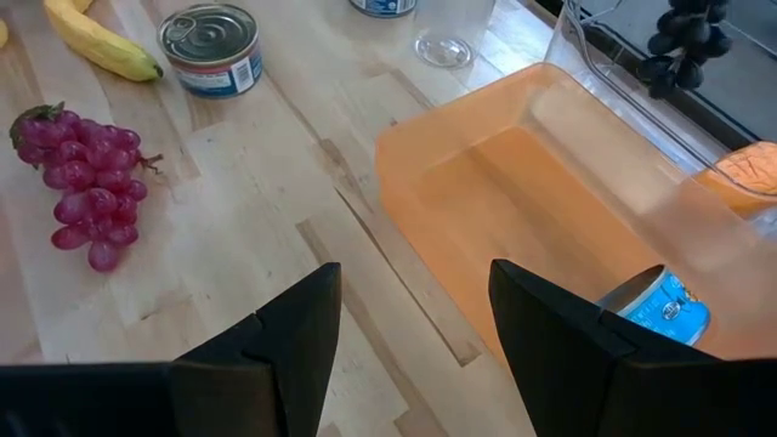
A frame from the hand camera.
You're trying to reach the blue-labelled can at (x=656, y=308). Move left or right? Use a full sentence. To bring the tool in line with the blue-labelled can at (x=656, y=308), nudge it right.
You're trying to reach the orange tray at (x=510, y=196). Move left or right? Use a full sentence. To bring the tool in line with the orange tray at (x=510, y=196), nudge it right.
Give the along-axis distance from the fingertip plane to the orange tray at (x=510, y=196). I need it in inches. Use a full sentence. The forward offset of the orange tray at (x=510, y=196) from the gripper's fingertips along the gripper's pointing direction is 9in.
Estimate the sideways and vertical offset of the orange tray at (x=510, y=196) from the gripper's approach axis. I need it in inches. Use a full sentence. The in-plane displacement from the gripper axis to the orange tray at (x=510, y=196) amounts to 4in to the right and 2in down.
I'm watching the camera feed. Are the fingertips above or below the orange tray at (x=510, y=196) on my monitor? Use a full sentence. In the picture, the fingertips are below the orange tray at (x=510, y=196).
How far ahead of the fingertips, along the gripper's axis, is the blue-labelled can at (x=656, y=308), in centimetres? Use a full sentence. Projected onto the approach axis, the distance from the fingertips to the blue-labelled can at (x=656, y=308) comes to 8cm.
